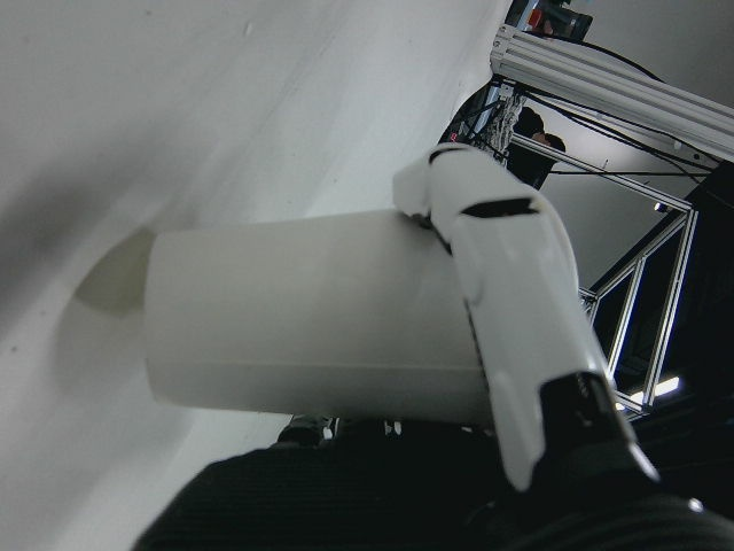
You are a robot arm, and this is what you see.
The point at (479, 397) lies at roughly 108mm from the camera.
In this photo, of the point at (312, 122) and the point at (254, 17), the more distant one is the point at (312, 122).
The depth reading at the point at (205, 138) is 168mm.
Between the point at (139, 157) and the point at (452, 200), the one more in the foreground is the point at (452, 200).
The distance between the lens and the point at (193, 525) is 75mm.
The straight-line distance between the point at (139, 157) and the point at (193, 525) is 101mm.
